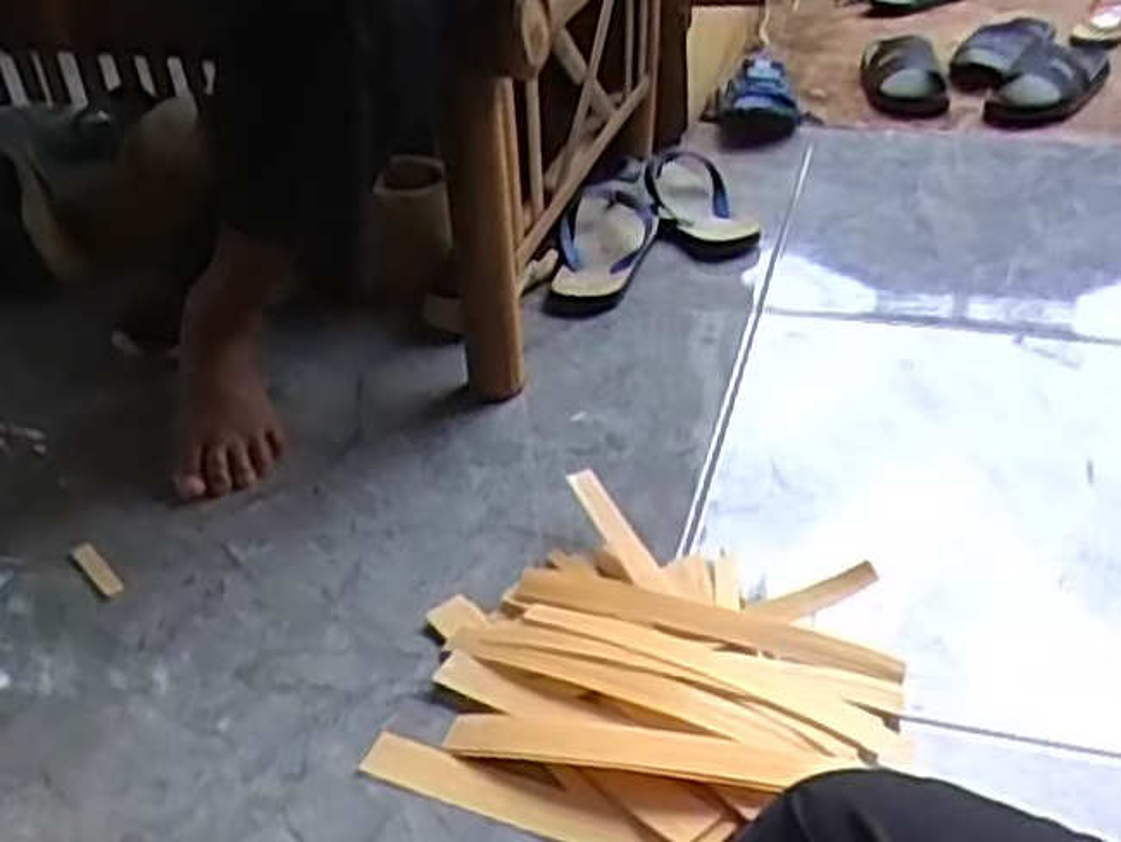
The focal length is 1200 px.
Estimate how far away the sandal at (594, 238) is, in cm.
135.5
